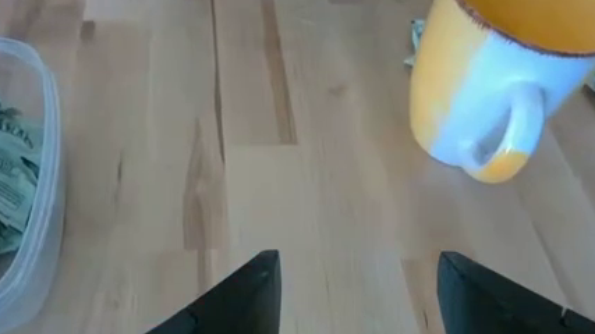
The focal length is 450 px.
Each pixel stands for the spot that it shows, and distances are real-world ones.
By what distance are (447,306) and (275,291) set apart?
38 millimetres

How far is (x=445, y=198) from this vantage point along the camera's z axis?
261 mm

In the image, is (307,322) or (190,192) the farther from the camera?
(190,192)

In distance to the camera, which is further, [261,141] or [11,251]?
[261,141]

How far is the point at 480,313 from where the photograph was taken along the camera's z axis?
8.0 cm

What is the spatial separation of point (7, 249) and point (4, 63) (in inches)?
5.36

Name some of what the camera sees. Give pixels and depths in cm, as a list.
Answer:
- orange cup [512, 56]: 19.0 cm

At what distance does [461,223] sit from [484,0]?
0.407ft

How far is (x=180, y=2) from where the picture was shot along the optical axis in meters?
0.336

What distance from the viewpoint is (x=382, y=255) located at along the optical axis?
0.236 m

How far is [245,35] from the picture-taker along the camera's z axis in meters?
0.322

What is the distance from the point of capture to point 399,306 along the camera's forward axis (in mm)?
220

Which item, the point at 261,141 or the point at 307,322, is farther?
the point at 261,141

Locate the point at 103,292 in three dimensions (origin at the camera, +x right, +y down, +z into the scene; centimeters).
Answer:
(-9.0, 5.9, 21.0)

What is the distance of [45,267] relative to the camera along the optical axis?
20.7cm

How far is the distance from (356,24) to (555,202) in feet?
0.618

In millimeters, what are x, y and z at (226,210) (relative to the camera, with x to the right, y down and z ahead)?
(-37, 24, 242)

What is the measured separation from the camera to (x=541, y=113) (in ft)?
0.629
